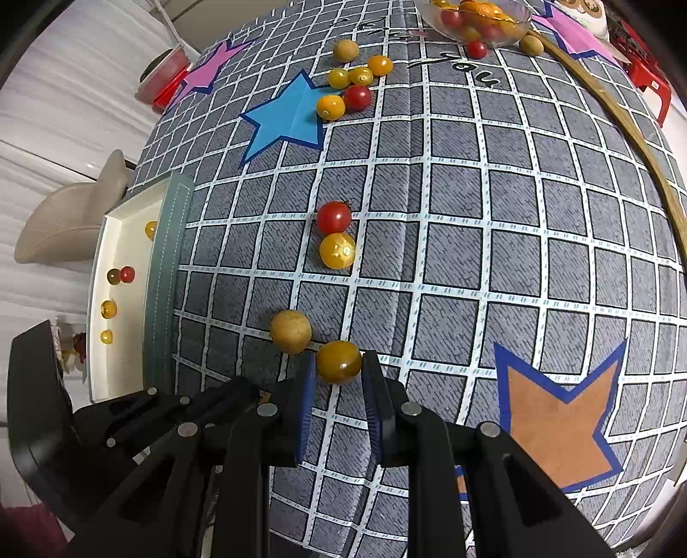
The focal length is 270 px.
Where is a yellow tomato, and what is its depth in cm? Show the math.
Position in the image: (337, 247)
Edge pixels: (319, 250), (355, 250)
Apparent span = 355 - 319 = 36 px
Actual span ≈ 2.1 cm
Distance = focal length · actual span / apparent span = 270 · 2.1 / 36 = 15.8 cm
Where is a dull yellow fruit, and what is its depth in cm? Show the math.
Position in the image: (290, 328)
Edge pixels: (275, 315), (306, 346)
Apparent span = √((306 - 275)² + (346 - 315)²) = 44 px
Actual span ≈ 2.6 cm
Distance = focal length · actual span / apparent span = 270 · 2.6 / 44 = 16.0 cm
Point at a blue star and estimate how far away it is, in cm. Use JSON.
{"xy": [287, 117], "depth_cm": 20.6}
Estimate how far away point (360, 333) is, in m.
0.16
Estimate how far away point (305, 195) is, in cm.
18.2
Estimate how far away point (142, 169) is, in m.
0.31
